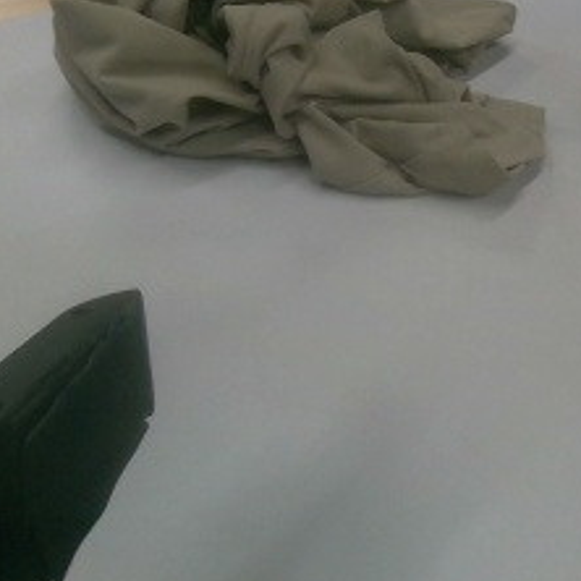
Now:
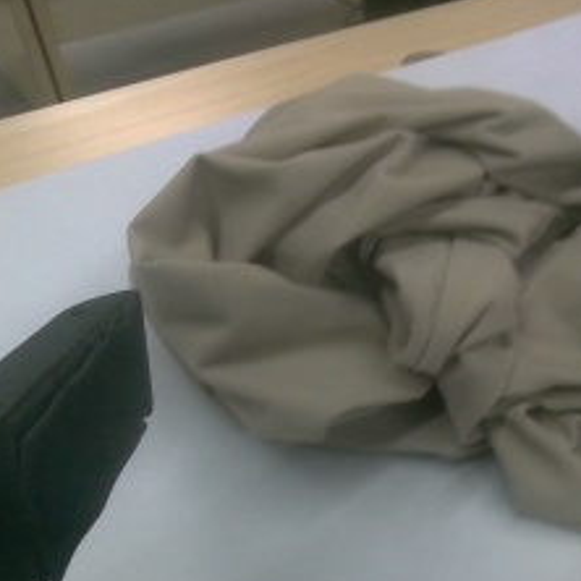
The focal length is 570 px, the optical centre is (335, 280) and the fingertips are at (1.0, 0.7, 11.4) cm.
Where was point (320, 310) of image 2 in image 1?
[181, 45]
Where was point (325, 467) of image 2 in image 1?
[192, 167]
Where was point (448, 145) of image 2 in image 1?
out of view
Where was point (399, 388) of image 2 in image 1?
[233, 95]
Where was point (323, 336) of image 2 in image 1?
[184, 65]
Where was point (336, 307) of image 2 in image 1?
[193, 47]
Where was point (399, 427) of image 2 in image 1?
[241, 137]
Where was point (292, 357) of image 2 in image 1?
[162, 73]
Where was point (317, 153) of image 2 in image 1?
out of view
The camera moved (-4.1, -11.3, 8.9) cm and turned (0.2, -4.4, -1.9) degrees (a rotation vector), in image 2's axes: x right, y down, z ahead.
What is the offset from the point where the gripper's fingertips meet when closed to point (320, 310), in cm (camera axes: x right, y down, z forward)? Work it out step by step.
Match in image 1: (181, 45)
Lens distortion: small
With the camera's turn undone = (181, 45) rotated by (-0.2, 4.4, 1.9) degrees = (235, 47)
Disparity in y = 47 - 310 = -263 px
Pixels from centre = 47 - 280 = -233 px
Depth = (focal length * move down - pixels from centre * move ahead) / disparity = (570 * (-11.3) - (-233) * 8.9) / (-263) = (-6441 - (-2073.7)) / (-263) = -4367.3 / (-263) = 16.6 cm
Right of the camera = (x - centre x) * depth / focal length = (320 - 335) * 16.6 / 570 = -0.4 cm
Down from the camera = (y - centre y) * depth / focal length = (310 - 280) * 16.6 / 570 = 0.9 cm
Offset = (right, down, depth) - fingertips = (-0.4, 0.9, 16.6) - (1.0, 0.7, 11.4) = (-1.4, 0.2, 5.2) cm
Between the fingers? no
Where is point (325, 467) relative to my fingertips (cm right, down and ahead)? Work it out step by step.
Match in image 1: (192, 167)
Lens distortion: small
With the camera's turn undone = (192, 167) rotated by (-0.2, 4.4, 1.9) degrees = (242, 167)
Disparity in y = 167 - 467 = -300 px
Pixels from centre = 167 - 280 = -113 px
Depth = (focal length * move down - pixels from centre * move ahead) / disparity = (570 * (-11.3) - (-113) * 8.9) / (-300) = (-6441 - (-1005.7)) / (-300) = -5435.3 / (-300) = 18.1 cm
Right of the camera = (x - centre x) * depth / focal length = (325 - 335) * 18.1 / 570 = -0.3 cm
Down from the camera = (y - centre y) * depth / focal length = (467 - 280) * 18.1 / 570 = 5.9 cm
Offset = (right, down, depth) - fingertips = (-0.3, 5.9, 18.1) - (1.0, 0.7, 11.4) = (-1.3, 5.2, 6.7) cm
Between the fingers? no
